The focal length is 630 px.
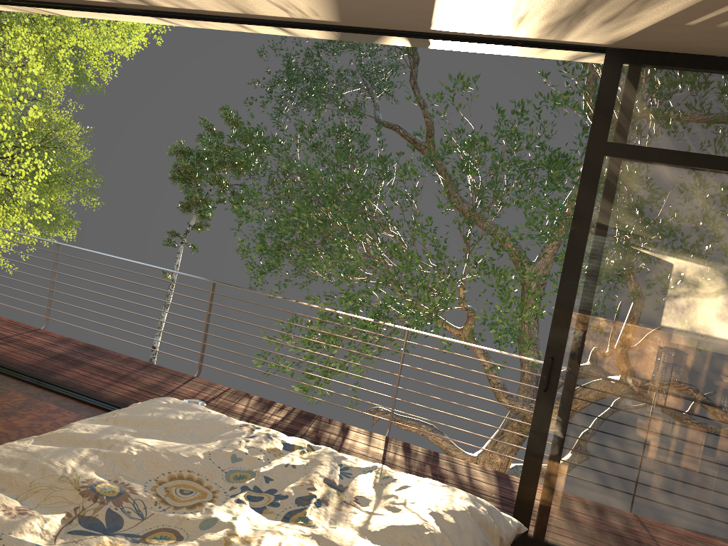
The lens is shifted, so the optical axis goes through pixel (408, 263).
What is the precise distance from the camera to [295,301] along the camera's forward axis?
185 inches

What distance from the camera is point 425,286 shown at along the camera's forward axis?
23.0ft

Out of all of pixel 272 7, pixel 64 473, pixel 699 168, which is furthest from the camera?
pixel 272 7

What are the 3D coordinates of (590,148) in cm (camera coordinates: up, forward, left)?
(54, 296, -86)

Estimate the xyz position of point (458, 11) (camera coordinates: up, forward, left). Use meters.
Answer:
(1.02, 2.54, -0.20)

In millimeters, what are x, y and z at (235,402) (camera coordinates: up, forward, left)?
(-1000, 4516, 1240)

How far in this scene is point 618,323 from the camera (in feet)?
9.60

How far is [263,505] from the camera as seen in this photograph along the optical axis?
195 cm

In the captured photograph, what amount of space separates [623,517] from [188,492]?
200 cm

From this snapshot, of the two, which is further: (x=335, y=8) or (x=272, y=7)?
(x=272, y=7)

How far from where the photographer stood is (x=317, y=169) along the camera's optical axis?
7550 millimetres

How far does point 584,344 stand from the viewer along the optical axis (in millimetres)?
2976

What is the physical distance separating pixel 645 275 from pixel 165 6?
2.96 metres

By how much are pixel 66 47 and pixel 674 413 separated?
37.7ft

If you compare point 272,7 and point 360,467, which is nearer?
point 360,467

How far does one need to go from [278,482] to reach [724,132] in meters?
2.35

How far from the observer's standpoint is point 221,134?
23.4m

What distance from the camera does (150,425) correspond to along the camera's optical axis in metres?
2.36

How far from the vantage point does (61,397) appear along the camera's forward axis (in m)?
4.02

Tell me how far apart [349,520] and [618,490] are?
5.04ft

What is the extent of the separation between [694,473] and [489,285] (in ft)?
15.3

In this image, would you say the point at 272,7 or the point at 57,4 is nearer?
the point at 272,7

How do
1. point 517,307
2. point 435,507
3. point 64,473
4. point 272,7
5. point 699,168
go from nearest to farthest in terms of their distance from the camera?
point 64,473
point 435,507
point 699,168
point 272,7
point 517,307
